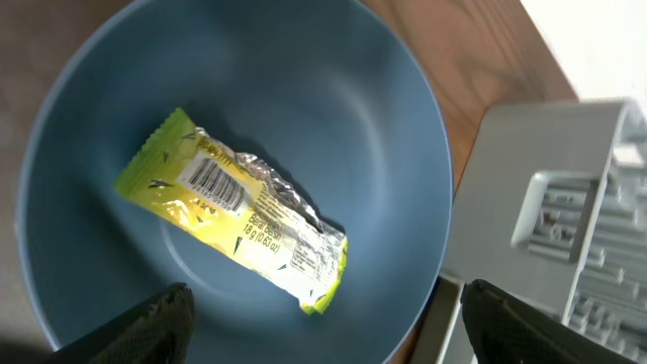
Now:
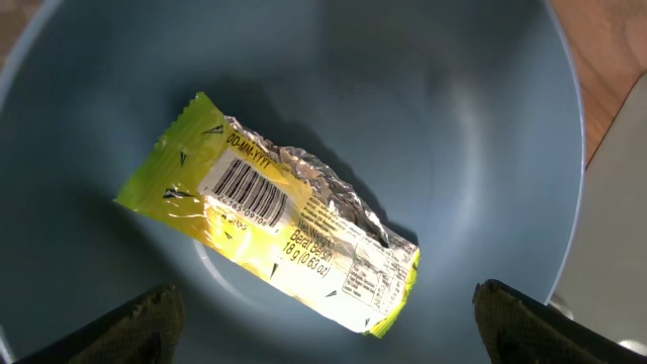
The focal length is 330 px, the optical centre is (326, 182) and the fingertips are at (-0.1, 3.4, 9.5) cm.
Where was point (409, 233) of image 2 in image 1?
[338, 225]
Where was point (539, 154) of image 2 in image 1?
[421, 156]
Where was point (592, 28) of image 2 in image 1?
[451, 77]
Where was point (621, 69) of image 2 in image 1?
[473, 106]
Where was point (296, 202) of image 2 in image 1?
[251, 194]
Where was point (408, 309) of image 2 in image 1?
[343, 288]
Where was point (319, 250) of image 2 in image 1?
[271, 230]
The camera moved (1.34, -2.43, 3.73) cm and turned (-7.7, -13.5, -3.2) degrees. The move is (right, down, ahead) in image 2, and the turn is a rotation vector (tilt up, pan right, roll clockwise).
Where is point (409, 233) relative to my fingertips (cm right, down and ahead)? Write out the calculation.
Match in image 1: (338, 225)
Lens distortion: small
With the camera's turn undone = (338, 225) rotated by (7.7, 13.5, 3.2) degrees = (416, 184)
Parallax in y = 184 − 233 = -49 px
Pixels from centre = 184 − 182 = 2 px
Depth = (focal length × move down − pixels from centre × move ahead) / parallax = (330 × (-2.43) − 2 × 3.73) / (-49) = (-801.9 − 7.46) / (-49) = -809.36 / (-49) = 16.5 cm
Right of the camera = (x − centre x) × depth / focal length = (409 − 326) × 16.5 / 330 = 4.2 cm
Down from the camera = (y − centre y) × depth / focal length = (233 − 182) × 16.5 / 330 = 2.5 cm
Offset = (right, down, depth) − fingertips = (4.2, 2.5, 16.5) − (-0.1, 3.4, 9.5) = (4.3, -0.9, 7.0) cm
Between the fingers? no
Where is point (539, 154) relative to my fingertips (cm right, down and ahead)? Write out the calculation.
Match in image 1: (421, 156)
Lens distortion: small
With the camera's turn undone = (421, 156) rotated by (7.7, 13.5, 3.2) degrees = (519, 114)
Parallax in y = 114 − 154 = -40 px
Pixels from centre = 114 − 182 = -68 px
Depth = (focal length × move down − pixels from centre × move ahead) / parallax = (330 × (-2.43) − (-68) × 3.73) / (-40) = (-801.9 − (-253.64)) / (-40) = -548.26 / (-40) = 13.7 cm
Right of the camera ≈ 9.0 cm
Down from the camera ≈ -1.2 cm
Offset = (right, down, depth) − fingertips = (9.0, -1.2, 13.7) − (-0.1, 3.4, 9.5) = (9.1, -4.6, 4.2) cm
Between the fingers? no
